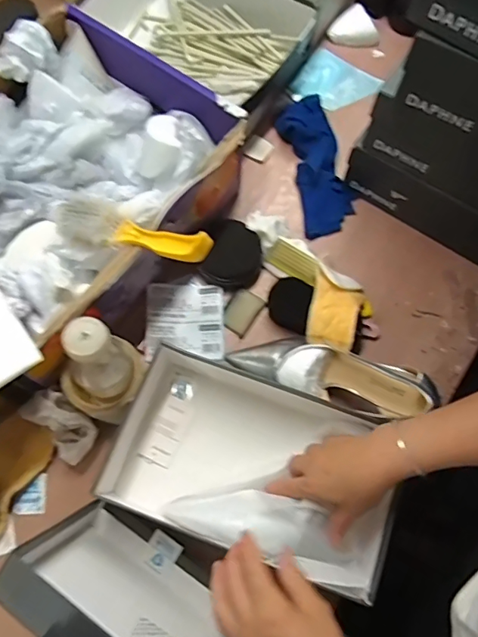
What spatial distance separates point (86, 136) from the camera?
1.899 ft

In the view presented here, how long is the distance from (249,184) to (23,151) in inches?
12.18

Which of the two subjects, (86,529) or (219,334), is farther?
(219,334)

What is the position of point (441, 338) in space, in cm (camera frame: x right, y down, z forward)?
(26.9, 2.7, 65.7)

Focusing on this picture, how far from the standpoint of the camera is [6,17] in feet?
2.232

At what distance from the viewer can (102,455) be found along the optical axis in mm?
587

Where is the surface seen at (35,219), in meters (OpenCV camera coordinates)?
(-0.248, -0.120, 0.603)

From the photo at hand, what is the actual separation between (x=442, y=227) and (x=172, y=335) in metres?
0.398

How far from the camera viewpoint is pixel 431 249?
0.708 m

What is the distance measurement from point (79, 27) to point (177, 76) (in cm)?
16.0

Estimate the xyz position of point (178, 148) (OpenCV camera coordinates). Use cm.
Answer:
(-7.1, -19.9, 57.9)

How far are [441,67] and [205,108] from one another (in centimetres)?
27.6

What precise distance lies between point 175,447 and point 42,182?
36.1 centimetres

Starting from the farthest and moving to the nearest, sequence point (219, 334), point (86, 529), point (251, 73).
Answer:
point (251, 73), point (219, 334), point (86, 529)

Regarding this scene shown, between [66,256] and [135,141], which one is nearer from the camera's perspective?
[66,256]

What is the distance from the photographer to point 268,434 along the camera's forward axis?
1.983ft

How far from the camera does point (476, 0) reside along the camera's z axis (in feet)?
1.356

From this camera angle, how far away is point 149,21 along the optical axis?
0.826 m

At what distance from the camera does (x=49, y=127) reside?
23.54 inches

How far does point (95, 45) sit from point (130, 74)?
5.8 centimetres

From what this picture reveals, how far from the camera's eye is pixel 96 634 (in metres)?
0.375

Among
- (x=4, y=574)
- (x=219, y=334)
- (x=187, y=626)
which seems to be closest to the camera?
(x=4, y=574)

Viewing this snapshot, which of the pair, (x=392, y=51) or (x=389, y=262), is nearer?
(x=389, y=262)
